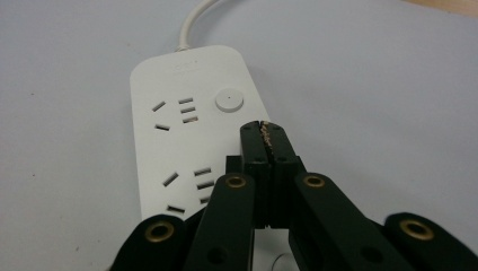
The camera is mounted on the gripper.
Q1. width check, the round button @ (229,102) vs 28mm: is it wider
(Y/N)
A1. N.

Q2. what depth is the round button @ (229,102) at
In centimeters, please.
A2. 12.6cm.

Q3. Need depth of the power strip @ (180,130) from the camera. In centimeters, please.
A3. 11.9cm.

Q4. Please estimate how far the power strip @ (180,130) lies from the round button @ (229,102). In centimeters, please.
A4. 2.8cm.

